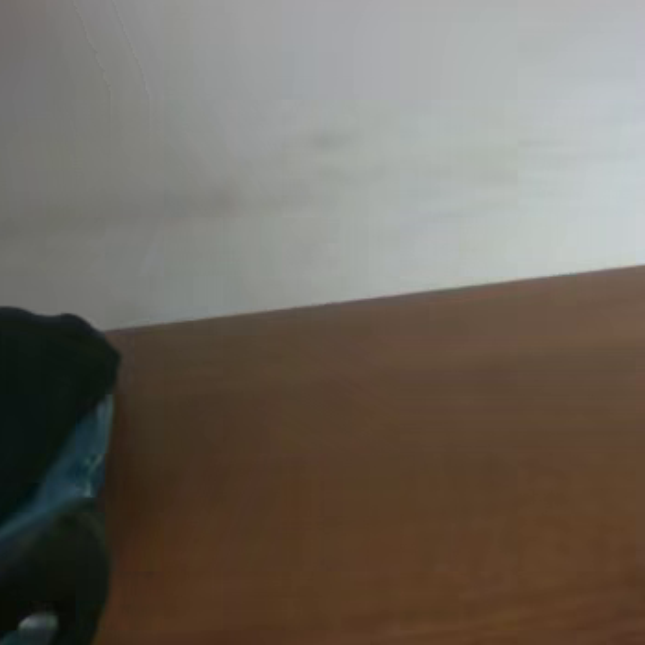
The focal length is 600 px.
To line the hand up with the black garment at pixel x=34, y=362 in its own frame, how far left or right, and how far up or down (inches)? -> 9.1 inches to the left / 4.7 inches down
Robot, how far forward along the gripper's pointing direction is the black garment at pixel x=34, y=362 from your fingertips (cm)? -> 25.1 centimetres
